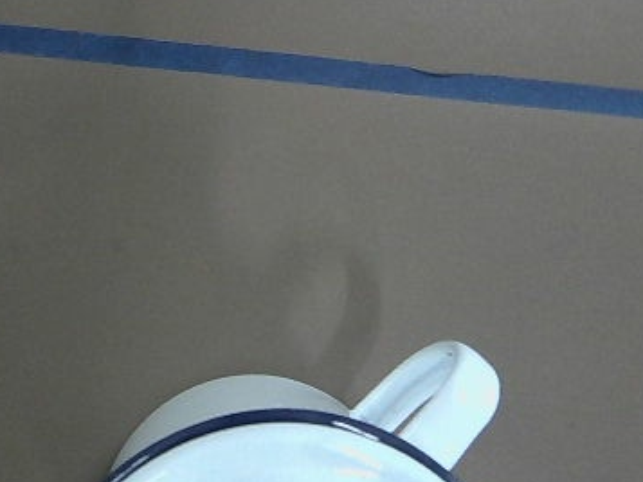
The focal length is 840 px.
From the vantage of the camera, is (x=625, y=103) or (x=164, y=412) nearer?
(x=164, y=412)

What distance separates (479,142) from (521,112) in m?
0.018

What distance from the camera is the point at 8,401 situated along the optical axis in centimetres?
27.1

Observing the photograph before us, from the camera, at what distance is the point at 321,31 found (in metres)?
0.285

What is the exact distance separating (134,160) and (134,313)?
0.051 meters

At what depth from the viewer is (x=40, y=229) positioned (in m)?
0.271

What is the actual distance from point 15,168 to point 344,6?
125 mm

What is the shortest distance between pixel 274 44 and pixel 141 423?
13.5 cm

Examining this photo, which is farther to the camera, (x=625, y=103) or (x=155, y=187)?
(x=625, y=103)

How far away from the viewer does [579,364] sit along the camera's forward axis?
29.8 cm

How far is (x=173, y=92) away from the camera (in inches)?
10.93

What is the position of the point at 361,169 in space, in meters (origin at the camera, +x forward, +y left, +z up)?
(0.286, -0.013, 0.024)

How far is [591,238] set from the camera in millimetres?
298

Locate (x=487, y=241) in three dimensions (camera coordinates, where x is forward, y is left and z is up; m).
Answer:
(0.293, -0.056, 0.000)

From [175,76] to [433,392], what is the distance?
134 millimetres

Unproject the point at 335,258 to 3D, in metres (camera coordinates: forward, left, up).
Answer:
(0.285, -0.005, -0.006)

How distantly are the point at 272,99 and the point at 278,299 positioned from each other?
2.67 inches

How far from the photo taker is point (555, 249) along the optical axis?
29.6cm

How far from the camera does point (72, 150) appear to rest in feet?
0.895

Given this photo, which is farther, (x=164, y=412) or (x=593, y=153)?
(x=593, y=153)

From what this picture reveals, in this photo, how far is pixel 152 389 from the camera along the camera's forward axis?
277 mm
